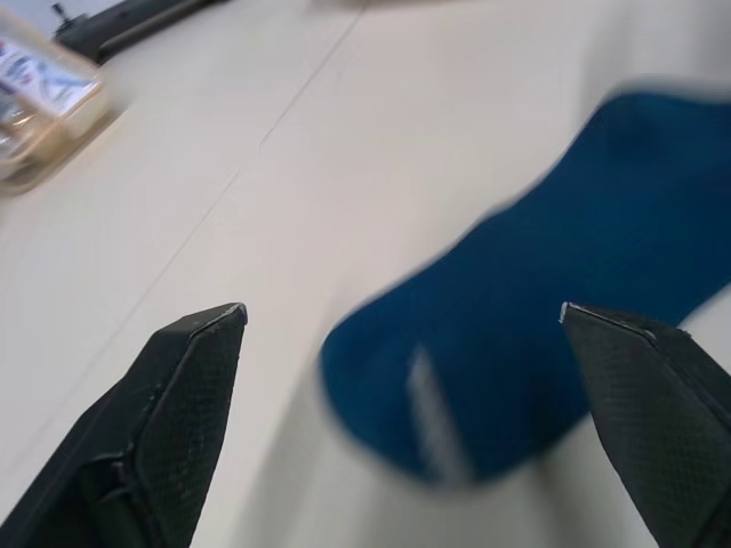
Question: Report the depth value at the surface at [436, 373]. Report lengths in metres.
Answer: 0.146 metres

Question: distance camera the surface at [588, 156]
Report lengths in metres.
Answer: 0.184 metres

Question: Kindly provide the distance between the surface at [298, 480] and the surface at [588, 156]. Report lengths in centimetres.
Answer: 16.4 centimetres

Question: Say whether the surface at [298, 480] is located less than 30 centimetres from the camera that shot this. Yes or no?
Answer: Yes

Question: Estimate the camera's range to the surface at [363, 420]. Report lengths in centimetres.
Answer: 14.6 centimetres

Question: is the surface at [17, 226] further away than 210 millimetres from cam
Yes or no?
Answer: Yes

